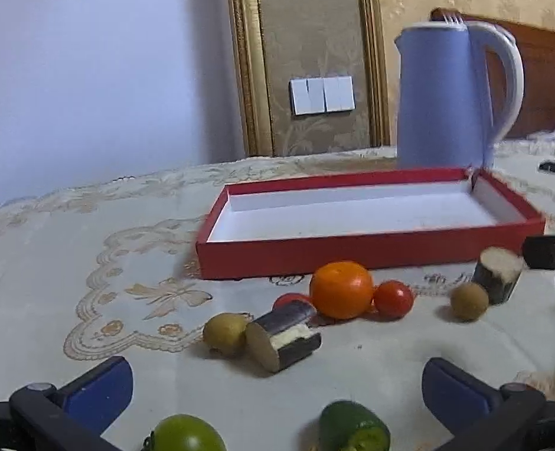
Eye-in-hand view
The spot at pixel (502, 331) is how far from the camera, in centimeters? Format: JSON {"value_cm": 26.0}
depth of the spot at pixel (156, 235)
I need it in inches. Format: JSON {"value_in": 19.3}
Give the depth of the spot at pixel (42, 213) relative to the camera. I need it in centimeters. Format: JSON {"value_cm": 63.3}
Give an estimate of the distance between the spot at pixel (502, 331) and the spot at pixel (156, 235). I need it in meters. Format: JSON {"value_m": 0.373}
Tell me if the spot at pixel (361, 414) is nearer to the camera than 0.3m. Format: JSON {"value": true}
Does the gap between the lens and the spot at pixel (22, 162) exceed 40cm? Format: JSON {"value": true}
